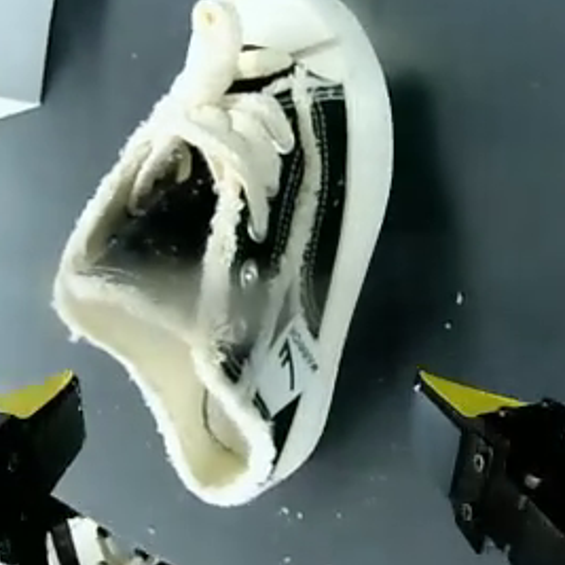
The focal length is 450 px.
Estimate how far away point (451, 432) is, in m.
0.083
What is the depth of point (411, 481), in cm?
19.5
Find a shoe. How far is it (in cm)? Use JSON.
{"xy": [216, 254], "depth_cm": 14.0}
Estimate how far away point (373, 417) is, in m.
0.207
